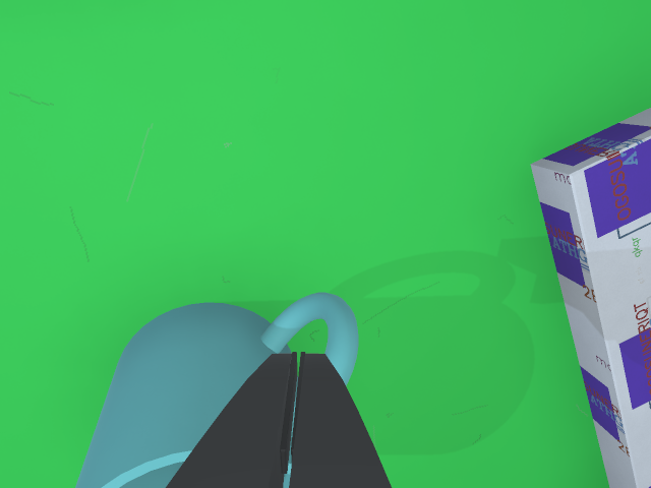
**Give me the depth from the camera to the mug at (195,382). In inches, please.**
6.2 inches

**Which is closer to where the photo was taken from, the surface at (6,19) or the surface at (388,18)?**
the surface at (6,19)

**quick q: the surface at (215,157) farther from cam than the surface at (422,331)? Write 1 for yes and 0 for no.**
0

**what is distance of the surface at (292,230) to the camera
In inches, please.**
8.3 inches

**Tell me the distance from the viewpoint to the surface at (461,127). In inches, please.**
8.3 inches

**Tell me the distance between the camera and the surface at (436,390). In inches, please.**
10.0 inches

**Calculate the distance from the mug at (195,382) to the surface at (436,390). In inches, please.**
5.5 inches

